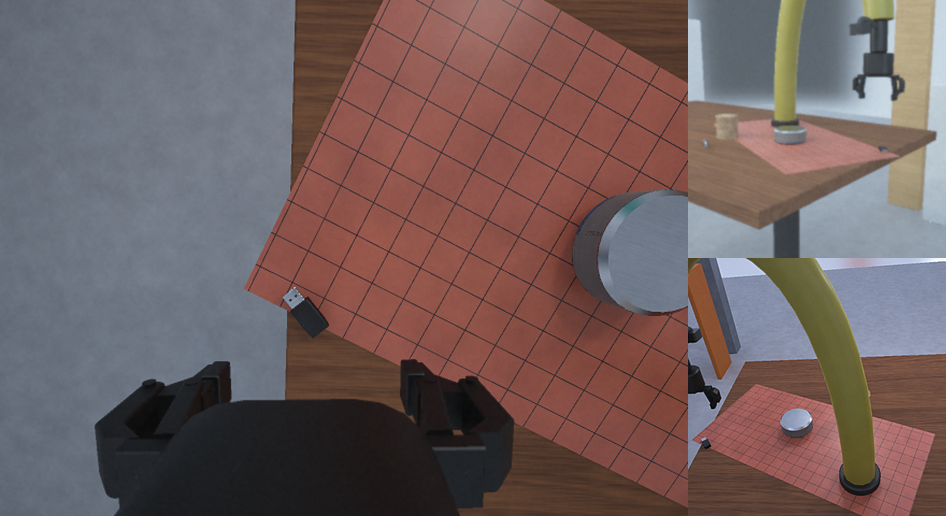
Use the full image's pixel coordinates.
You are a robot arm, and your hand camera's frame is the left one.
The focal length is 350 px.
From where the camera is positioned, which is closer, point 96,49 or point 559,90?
point 559,90

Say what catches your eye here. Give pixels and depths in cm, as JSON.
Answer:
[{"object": "plug", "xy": [306, 312], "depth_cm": 26.1}, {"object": "can", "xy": [636, 252], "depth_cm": 22.9}]

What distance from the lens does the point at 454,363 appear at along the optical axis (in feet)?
0.904

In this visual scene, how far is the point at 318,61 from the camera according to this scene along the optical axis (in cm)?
24.8

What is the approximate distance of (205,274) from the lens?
3.396 feet

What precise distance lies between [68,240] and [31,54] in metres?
0.512

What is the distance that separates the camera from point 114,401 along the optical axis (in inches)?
42.75

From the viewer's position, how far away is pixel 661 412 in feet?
0.921

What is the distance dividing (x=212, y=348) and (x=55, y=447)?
60.8 centimetres

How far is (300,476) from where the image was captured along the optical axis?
0.198ft

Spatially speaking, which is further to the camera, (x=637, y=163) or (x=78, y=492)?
(x=78, y=492)

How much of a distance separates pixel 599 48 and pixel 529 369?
239 mm

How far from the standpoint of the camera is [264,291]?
26.8 centimetres

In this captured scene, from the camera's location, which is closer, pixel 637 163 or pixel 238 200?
pixel 637 163

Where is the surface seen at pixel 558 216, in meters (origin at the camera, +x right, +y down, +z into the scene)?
(0.160, -0.031, 0.261)

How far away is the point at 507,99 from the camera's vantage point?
0.821 feet

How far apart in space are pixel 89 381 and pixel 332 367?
1.153 metres

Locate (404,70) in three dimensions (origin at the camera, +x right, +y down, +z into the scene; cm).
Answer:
(4.2, -13.3, 24.8)
